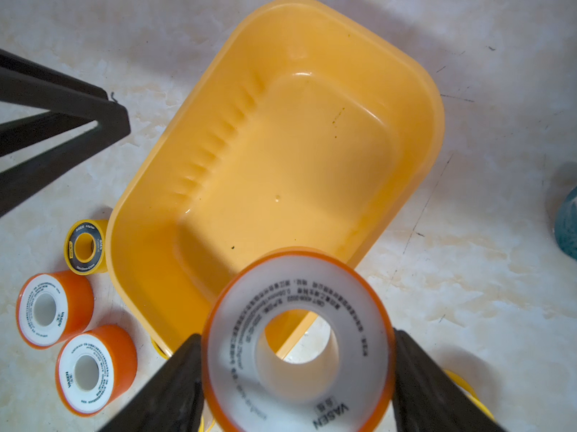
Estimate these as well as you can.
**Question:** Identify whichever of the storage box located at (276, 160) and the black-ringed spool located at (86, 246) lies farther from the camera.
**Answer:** The black-ringed spool

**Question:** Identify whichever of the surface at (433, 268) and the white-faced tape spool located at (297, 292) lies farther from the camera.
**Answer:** The surface at (433, 268)

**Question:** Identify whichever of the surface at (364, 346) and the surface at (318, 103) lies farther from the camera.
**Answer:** The surface at (318, 103)

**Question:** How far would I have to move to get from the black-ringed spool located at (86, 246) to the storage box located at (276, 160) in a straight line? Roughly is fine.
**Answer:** 23 centimeters

